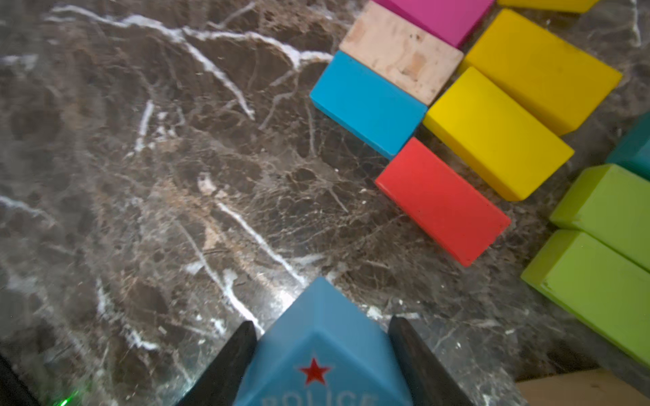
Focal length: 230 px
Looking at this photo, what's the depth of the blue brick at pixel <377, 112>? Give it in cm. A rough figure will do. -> Roughly 12 cm.
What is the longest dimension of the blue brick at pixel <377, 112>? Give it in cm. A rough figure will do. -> I make the blue brick at pixel <377, 112> about 6 cm.
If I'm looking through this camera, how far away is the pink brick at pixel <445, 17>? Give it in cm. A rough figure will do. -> That's 12 cm.
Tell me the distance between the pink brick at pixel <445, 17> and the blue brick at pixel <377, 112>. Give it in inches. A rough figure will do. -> Around 2 in, point to point.
